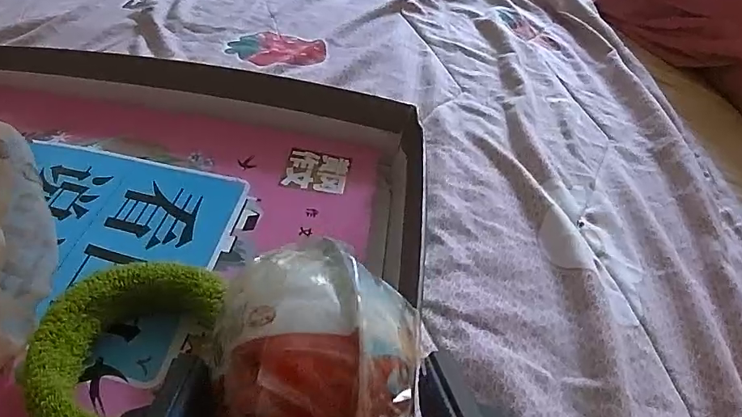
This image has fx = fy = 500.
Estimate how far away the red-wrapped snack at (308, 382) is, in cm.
10.9
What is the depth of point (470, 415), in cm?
8.7
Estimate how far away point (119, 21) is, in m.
0.36
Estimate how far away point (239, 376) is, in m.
0.10
